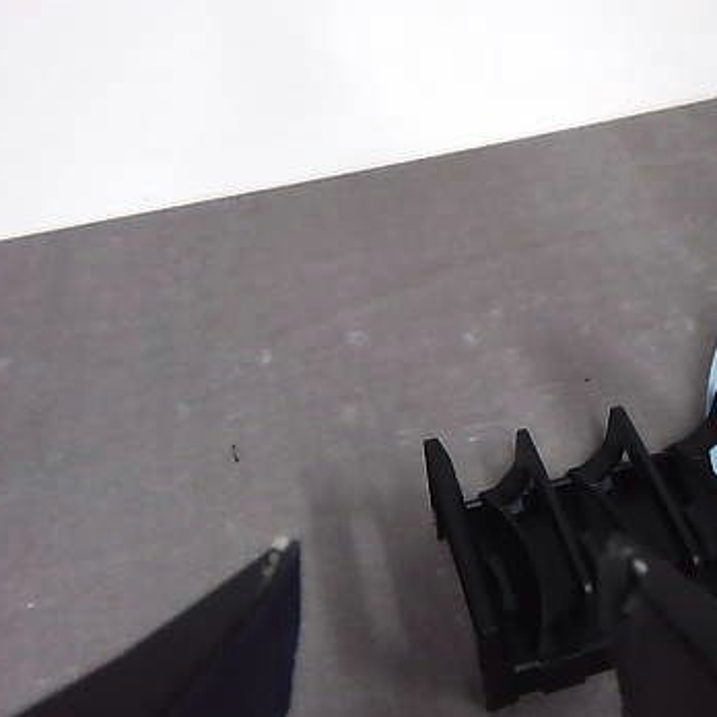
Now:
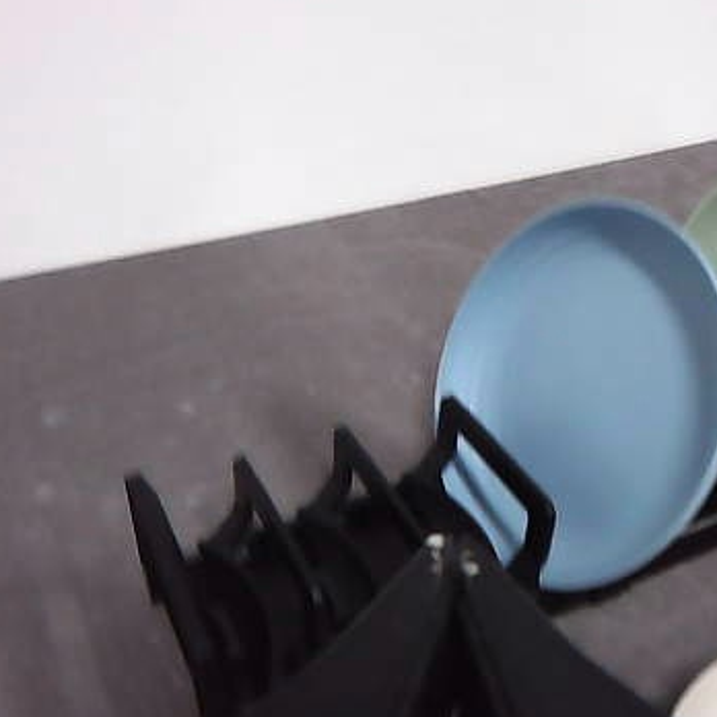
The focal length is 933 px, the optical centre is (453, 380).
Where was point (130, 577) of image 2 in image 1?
[420, 510]
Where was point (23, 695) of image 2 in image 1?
[336, 608]
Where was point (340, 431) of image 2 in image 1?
[616, 410]
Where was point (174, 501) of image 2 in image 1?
[456, 437]
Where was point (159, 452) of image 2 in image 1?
[445, 383]
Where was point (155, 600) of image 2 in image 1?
[441, 536]
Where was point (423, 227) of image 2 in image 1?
[713, 136]
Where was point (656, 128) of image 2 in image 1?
out of view
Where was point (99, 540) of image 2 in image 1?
[395, 469]
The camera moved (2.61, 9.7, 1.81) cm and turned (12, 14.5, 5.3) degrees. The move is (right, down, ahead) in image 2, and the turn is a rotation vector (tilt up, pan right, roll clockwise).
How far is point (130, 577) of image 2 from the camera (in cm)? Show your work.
Match in image 1: (420, 510)
Lens distortion: small
Corrected for the turn = (420, 510) rotated by (-12, -14.5, -5.3) degrees = (190, 744)
Disparity in y = 744 - 577 = 167 px
Pixels from centre = 744 - 380 = 364 px
Depth = (focal length * move down - pixels from centre * move ahead) / disparity = (933 * 9.7 - 364 * 1.81) / 167 = (9050.1 - 658.84) / 167 = 8391.26 / 167 = 50.2 cm
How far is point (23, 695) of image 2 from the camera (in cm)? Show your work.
Match in image 1: (336, 608)
Lens distortion: small
Corrected for the turn = (336, 608) rotated by (-12, -14.5, -5.3) degrees = (97, 878)
Disparity in y = 878 - 695 = 183 px
Pixels from centre = 878 - 380 = 498 px
Depth = (focal length * move down - pixels from centre * move ahead) / disparity = (933 * 9.7 - 498 * 1.81) / 183 = (9050.1 - 901.38) / 183 = 8148.72 / 183 = 44.5 cm
